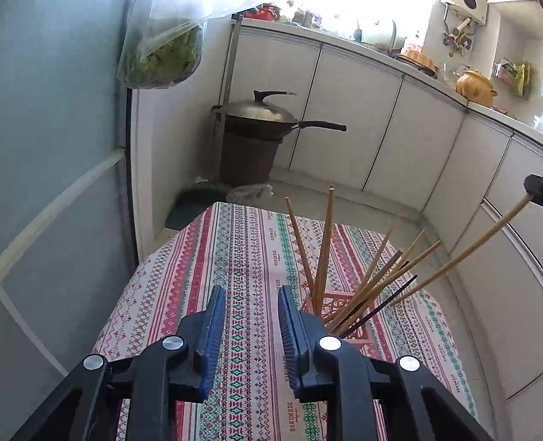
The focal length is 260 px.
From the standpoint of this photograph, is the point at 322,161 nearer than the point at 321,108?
No

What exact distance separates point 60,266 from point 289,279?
14.16 inches

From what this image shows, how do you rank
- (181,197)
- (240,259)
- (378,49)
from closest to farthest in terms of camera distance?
(240,259) → (181,197) → (378,49)

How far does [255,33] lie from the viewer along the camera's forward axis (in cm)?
96.2

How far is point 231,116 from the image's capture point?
888 millimetres

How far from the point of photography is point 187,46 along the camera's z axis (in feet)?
0.69

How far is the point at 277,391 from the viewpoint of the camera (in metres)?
0.29

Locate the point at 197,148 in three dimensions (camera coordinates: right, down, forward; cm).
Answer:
(-30.6, -30.7, 104.8)

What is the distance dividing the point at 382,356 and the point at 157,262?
0.41m

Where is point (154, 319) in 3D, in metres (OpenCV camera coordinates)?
(-0.166, 0.142, 0.330)

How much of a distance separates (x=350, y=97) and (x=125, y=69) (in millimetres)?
1104

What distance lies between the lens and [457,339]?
0.74 meters

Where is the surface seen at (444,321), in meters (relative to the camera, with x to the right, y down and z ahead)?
(0.379, 0.213, 0.449)

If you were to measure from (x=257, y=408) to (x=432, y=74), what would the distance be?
1.58 meters

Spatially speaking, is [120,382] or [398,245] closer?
[120,382]

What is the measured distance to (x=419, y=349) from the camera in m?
0.38

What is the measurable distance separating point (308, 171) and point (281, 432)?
120.5 centimetres

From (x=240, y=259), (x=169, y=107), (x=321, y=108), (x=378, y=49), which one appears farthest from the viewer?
(x=378, y=49)

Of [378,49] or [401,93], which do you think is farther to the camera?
[378,49]

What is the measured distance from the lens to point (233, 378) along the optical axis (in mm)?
290

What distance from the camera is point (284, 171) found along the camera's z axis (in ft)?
4.38

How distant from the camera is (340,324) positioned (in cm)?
31.0

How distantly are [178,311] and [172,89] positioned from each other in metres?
0.59
